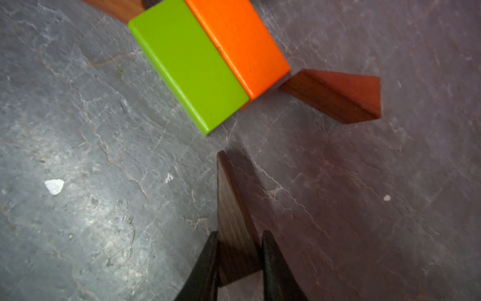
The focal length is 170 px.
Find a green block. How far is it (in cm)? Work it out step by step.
Location: (184, 57)
Edge pixels: (163, 81), (215, 46)
Span in the image = √((215 - 163)² + (81 - 46)²) = 63 px
True span ≈ 3.1 cm
Depth = focal length · true span / span in the image = 170 · 3.1 / 63 = 8.4 cm
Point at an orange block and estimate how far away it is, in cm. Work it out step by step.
Location: (229, 19)
Edge pixels: (219, 50), (262, 21)
Span in the image = √((262 - 219)² + (50 - 21)²) = 52 px
True span ≈ 2.9 cm
Depth = focal length · true span / span in the image = 170 · 2.9 / 52 = 9.5 cm
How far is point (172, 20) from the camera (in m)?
0.082
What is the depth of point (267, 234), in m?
0.092
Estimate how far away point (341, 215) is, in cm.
13.8
